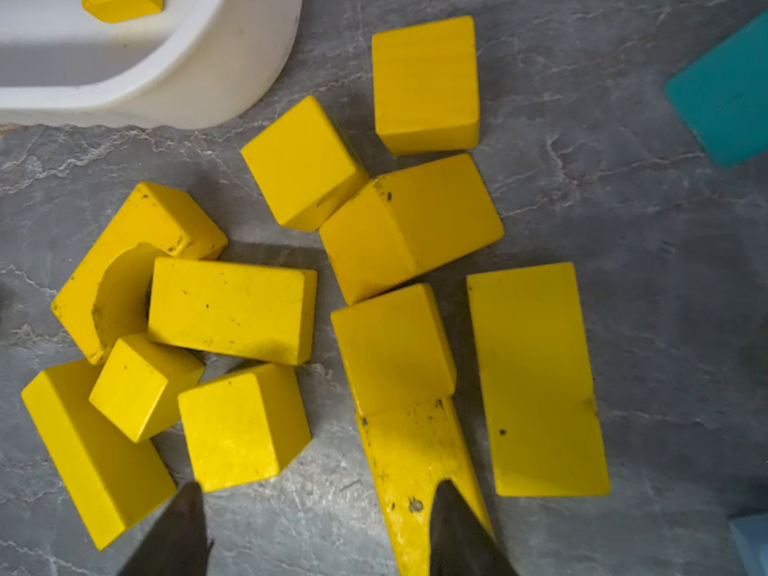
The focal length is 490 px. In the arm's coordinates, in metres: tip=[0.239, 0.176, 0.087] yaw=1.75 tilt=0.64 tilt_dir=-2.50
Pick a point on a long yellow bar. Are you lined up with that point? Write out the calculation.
Long yellow bar: pixel (403, 468)
Going straight down, the gripper lands at: (376, 430)
Gap right in the picture ~ 0.007 m
Gap up in the picture ~ -0.009 m
Picture right, in the arm's axes = (cos(yaw), sin(yaw)) = (cos(1.75), sin(1.75)) = (-0.178, 0.984)
Picture up, in the arm's axes = (-sin(yaw), cos(yaw)) = (-0.984, -0.178)
Move = gap right * picture right + gap up * picture up = 0.007 * (-0.178, 0.984) + (-0.009) * (-0.984, -0.178) = (0.008, 0.008) m
Goal = tip + move = (0.239, 0.176) + (0.008, 0.008) = (0.247, 0.184) m
Distance to move = sqrt(0.008**2 + 0.008**2) = 0.011 m
Lined up (within 0.02 m)? 0.011 < 0.02, so yes
